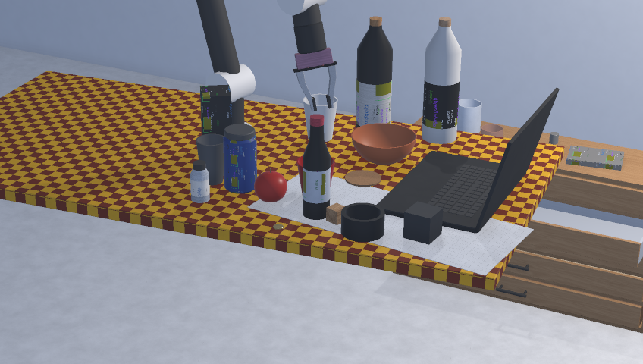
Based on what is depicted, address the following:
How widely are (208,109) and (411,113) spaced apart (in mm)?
2859

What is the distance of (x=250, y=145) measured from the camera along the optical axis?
2.840m

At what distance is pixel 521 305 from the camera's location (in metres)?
4.245

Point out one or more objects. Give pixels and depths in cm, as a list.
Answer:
- laptop (469,179): 293.5 cm
- bottle (316,172): 271.7 cm

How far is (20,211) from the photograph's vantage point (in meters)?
4.871

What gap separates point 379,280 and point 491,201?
1740 mm

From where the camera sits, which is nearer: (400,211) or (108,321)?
(400,211)

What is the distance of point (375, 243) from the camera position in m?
2.664

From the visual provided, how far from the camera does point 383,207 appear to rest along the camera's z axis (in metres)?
2.797

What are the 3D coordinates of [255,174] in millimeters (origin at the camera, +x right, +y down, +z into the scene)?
(-150, -18, 2886)

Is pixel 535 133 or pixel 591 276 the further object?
pixel 591 276

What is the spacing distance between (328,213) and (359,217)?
67 millimetres

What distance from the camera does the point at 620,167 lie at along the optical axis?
13.106 ft

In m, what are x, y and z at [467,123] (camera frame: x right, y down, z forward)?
(0.490, -0.197, 4.242)

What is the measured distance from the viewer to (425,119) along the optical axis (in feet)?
10.357

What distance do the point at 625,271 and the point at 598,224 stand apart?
17.8 centimetres

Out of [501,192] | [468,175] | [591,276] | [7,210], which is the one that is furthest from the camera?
[7,210]

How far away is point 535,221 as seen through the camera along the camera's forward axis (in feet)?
12.902
